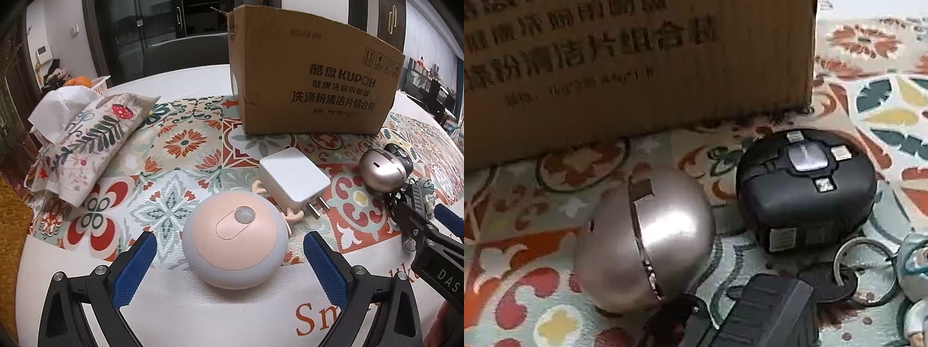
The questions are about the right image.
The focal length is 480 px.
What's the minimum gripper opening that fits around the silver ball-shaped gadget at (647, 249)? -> about 4.8 cm
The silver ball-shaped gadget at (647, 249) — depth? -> about 13.5 cm
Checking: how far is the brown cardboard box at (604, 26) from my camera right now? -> about 18.3 cm
